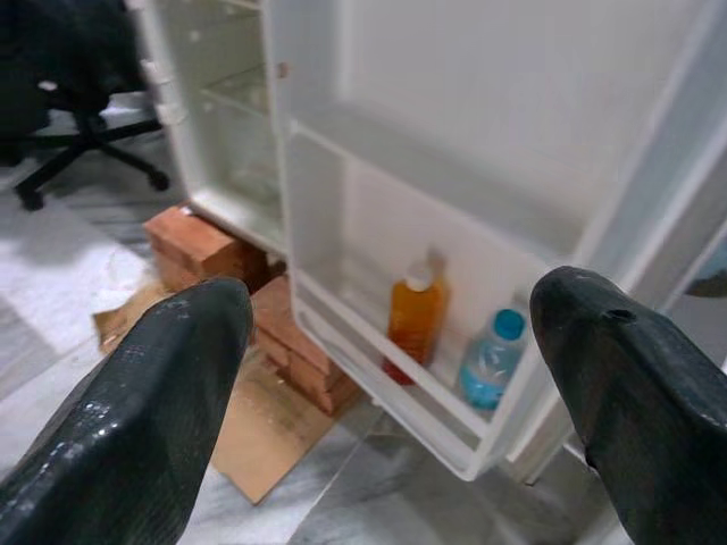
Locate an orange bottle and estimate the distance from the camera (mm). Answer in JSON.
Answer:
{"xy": [414, 318], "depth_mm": 547}

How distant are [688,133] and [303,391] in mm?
797

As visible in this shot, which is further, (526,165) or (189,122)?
(189,122)

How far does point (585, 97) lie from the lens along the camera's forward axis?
1.055 feet

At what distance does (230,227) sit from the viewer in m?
0.979

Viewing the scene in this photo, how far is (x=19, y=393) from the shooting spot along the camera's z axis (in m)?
0.931

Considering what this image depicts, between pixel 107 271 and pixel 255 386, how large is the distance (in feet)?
1.810

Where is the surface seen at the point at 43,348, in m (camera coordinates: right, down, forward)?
(-0.710, 0.167, 1.012)

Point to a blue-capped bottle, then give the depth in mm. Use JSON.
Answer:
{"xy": [491, 360], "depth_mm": 473}

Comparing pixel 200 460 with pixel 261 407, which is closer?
pixel 200 460

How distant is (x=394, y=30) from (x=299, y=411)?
720mm

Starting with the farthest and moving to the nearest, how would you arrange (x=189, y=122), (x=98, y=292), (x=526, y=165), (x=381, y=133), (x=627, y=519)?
(x=98, y=292) > (x=189, y=122) > (x=381, y=133) > (x=526, y=165) > (x=627, y=519)

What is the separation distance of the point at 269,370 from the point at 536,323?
936 mm

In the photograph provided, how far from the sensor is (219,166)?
102.0 cm

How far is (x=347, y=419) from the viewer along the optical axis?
91.2 cm

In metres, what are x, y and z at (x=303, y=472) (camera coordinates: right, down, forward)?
(-0.114, 0.365, 0.838)

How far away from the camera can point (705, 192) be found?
11.85 inches

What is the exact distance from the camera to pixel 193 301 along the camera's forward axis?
0.078 m

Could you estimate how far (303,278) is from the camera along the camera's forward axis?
2.139 feet
